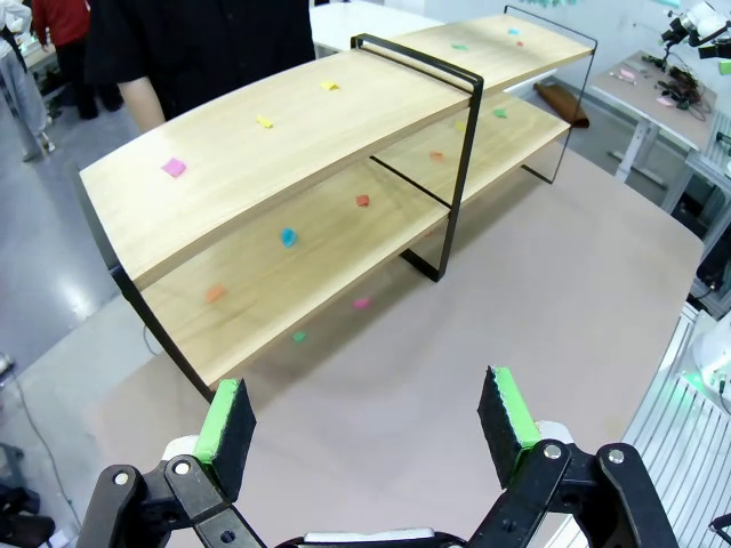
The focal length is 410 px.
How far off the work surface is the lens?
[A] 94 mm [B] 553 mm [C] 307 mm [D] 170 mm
B
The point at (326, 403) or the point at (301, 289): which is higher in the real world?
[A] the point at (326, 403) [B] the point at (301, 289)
B
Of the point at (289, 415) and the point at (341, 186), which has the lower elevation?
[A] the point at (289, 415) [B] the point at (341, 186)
A
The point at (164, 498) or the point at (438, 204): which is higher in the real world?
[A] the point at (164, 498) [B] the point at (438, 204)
A
